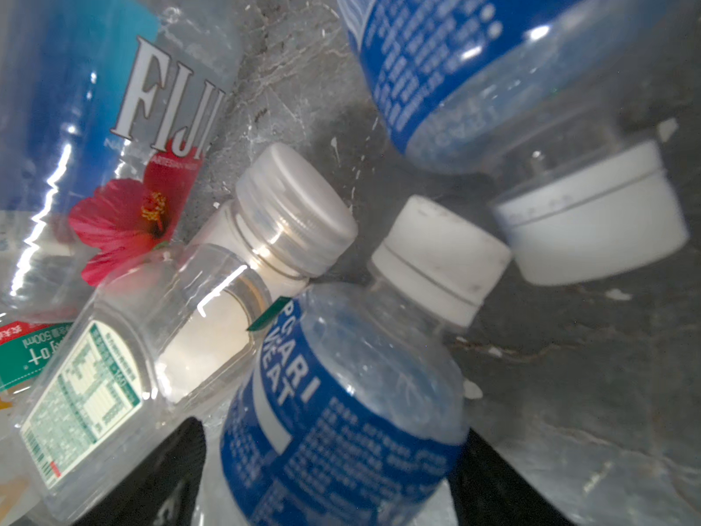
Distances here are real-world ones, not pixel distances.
the spot at (541, 396) distance from the spot at (247, 93): 165 mm
straight-line distance the spot at (318, 32) to the spot at (430, 431): 138 mm
depth at the spot at (430, 431): 69 mm
depth to the spot at (318, 32): 120 mm
larger camera distance the spot at (541, 396) or the spot at (113, 326): the spot at (541, 396)
the spot at (68, 28) camera depth: 81 mm
